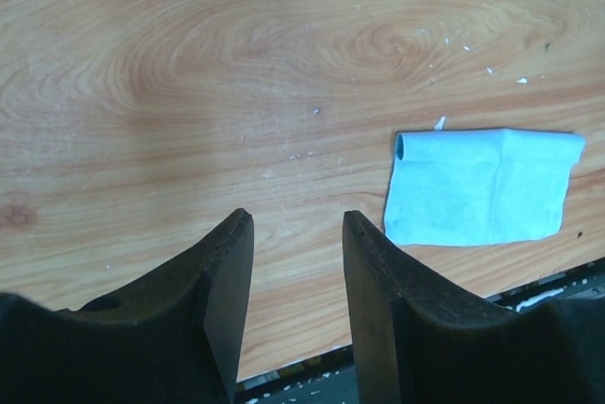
Q1. Planning a pinch grasp on the light blue cleaning cloth at pixel (477, 193): how wide is it?
A1. 7.1 centimeters

Q2. Camera-to-light blue cleaning cloth at pixel (477, 193) range?
A2. 27.7 centimeters

